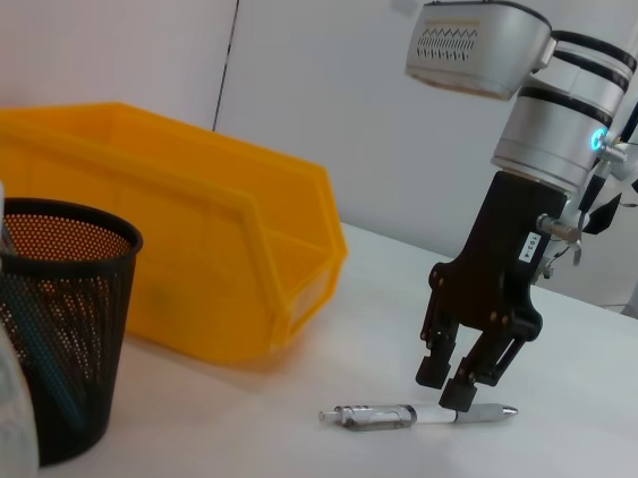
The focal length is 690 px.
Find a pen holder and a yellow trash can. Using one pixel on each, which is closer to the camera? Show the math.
Pen holder: at (57, 336), depth ≈ 29.0 cm
Yellow trash can: at (228, 246), depth ≈ 40.0 cm
Compare the depths: 29.0 < 40.0
Closer to the camera: pen holder
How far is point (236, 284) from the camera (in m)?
0.406
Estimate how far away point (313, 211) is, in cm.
51.6
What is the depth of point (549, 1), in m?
0.748
